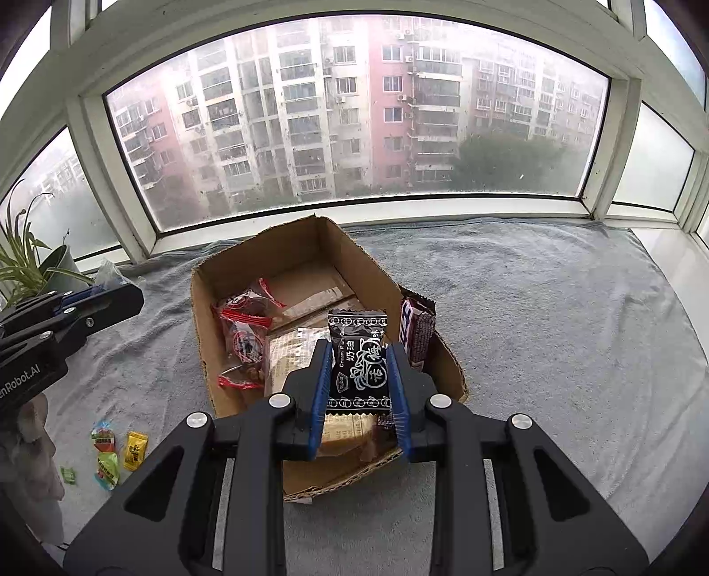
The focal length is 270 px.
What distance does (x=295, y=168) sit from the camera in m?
0.361

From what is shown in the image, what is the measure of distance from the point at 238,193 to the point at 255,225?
0.189ft

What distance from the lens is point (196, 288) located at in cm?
25.2

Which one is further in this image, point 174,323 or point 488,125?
point 488,125

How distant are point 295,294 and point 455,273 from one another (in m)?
0.194

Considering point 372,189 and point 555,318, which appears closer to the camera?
point 555,318

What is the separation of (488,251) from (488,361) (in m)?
0.170

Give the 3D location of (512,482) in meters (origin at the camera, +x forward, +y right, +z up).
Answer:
(0.048, 0.041, -0.053)

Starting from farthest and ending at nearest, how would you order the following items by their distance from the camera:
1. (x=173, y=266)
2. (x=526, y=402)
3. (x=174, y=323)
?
1. (x=173, y=266)
2. (x=174, y=323)
3. (x=526, y=402)

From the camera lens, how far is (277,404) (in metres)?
0.074

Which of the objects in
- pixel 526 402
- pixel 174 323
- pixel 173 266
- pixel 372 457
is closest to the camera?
pixel 372 457

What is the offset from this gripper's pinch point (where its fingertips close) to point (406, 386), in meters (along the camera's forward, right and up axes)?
(-0.042, 0.016, 0.000)

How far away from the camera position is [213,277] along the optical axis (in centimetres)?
28.8

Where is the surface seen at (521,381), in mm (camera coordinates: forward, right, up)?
(219, 161, -99)

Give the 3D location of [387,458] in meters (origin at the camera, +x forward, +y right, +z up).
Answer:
(0.137, 0.018, -0.106)

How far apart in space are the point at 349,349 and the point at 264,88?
33.2 centimetres

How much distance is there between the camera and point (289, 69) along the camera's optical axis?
0.256 metres

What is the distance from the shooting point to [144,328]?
287 millimetres

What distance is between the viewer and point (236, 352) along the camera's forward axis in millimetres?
215

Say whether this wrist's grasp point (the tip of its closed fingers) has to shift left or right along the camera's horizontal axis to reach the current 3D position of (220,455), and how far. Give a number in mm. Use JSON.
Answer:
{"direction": "left", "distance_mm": 41}

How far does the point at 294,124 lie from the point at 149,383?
1.211 ft

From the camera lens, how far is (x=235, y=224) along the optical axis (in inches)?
15.60

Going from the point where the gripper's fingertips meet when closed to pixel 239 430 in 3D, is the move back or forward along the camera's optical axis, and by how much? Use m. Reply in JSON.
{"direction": "back", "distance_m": 0.063}

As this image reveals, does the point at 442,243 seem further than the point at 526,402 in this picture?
Yes

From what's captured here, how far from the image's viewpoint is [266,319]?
0.271m

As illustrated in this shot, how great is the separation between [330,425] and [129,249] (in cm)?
42.6

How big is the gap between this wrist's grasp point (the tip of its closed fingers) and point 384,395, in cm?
2.6
